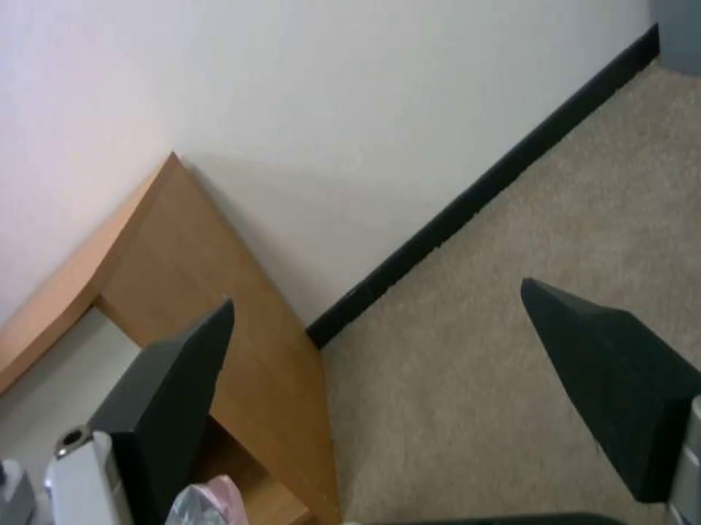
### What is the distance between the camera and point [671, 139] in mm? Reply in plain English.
The camera sees point [671, 139] at a depth of 620 mm.

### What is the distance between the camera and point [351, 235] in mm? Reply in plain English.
The camera sees point [351, 235] at a depth of 759 mm.

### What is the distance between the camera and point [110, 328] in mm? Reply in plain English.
The camera sees point [110, 328] at a depth of 355 mm.

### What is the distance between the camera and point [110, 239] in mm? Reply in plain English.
The camera sees point [110, 239] at a depth of 424 mm.

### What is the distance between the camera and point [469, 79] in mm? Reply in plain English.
The camera sees point [469, 79] at a depth of 680 mm.

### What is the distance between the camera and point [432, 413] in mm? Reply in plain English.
The camera sees point [432, 413] at a depth of 598 mm.

